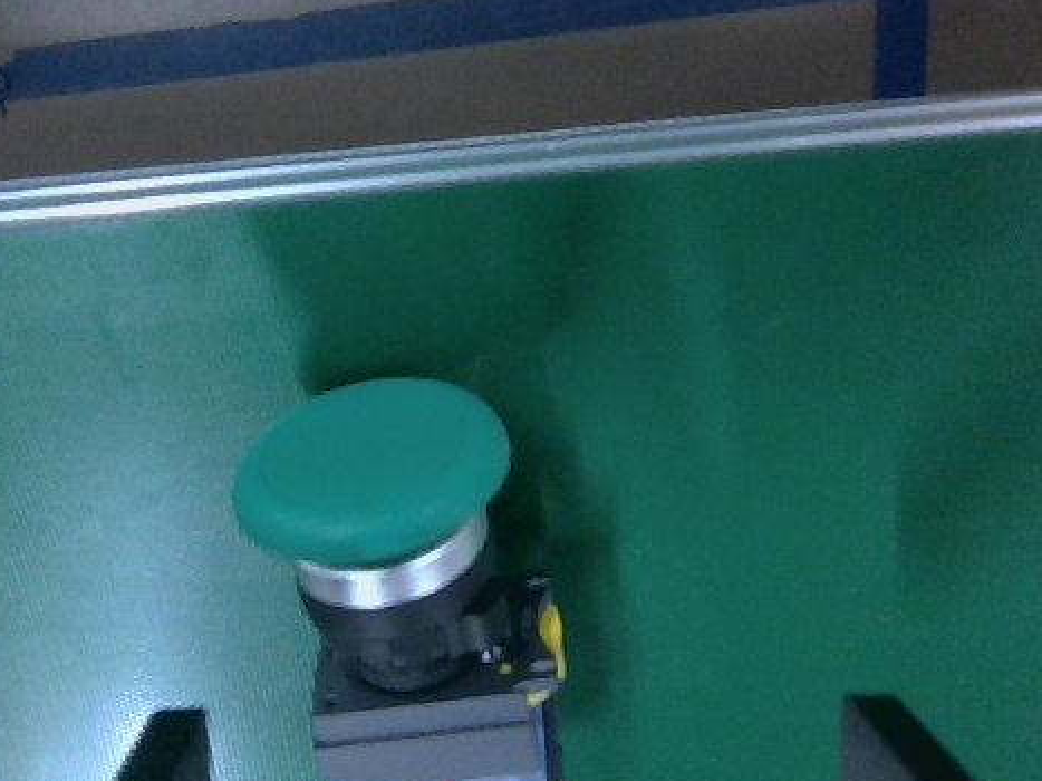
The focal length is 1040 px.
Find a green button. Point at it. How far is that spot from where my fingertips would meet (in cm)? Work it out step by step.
Where the fingertips would meet: pixel (518, 724), depth ≈ 16.0 cm
Green button: pixel (371, 474), depth ≈ 14.3 cm
Forward = object depth - fingertip depth = 14.3 - 16.0 = -1.7 cm
Right of the fingertips ≈ -2.1 cm
Down from the fingertips ≈ -4.1 cm
Total distance = √(forward² + right² + down²) = √((-1.7)² + (-2.1)² + (-4.1)²) = 4.9 cm
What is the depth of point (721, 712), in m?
0.18
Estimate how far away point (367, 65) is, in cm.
20.7
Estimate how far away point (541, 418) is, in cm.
15.9
